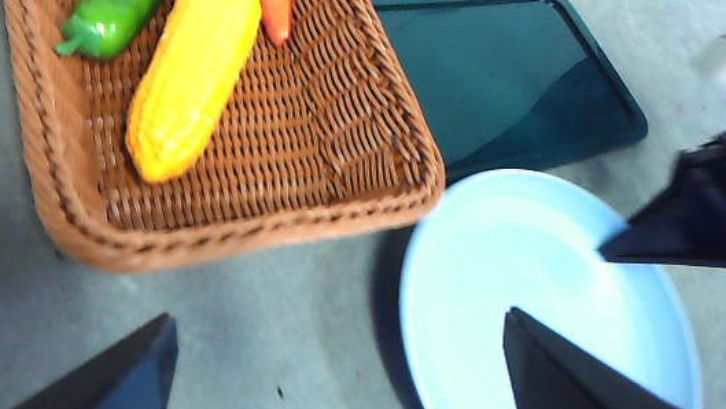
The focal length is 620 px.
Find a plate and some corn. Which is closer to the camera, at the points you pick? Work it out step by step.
Plate: at (511, 238), depth ~ 41.2 cm
Corn: at (184, 91), depth ~ 30.6 cm
Compare the depths: 30.6 < 41.2
Answer: corn
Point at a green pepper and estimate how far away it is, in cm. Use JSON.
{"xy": [117, 8], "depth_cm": 32.8}
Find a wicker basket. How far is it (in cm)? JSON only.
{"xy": [321, 150], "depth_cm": 37.6}
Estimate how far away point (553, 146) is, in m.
0.472
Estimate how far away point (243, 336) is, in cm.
31.6
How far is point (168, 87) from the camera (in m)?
0.305
